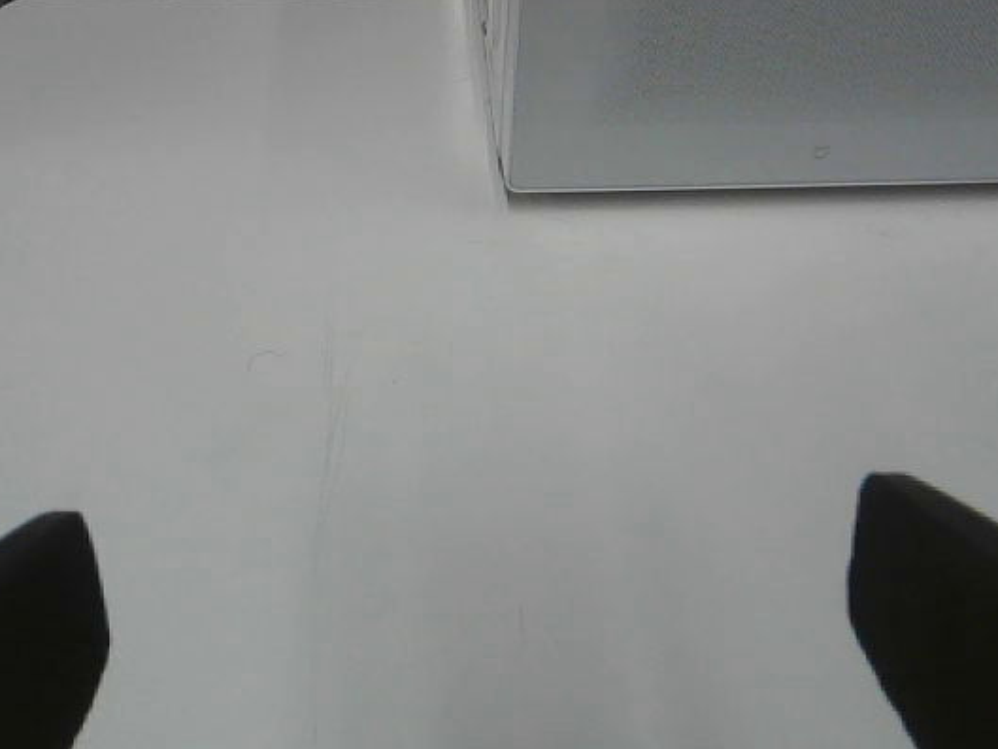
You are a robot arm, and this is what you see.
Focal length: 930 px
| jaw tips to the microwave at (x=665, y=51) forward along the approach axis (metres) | 0.38 |
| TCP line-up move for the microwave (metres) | right by 0.10, up by 0.04 |
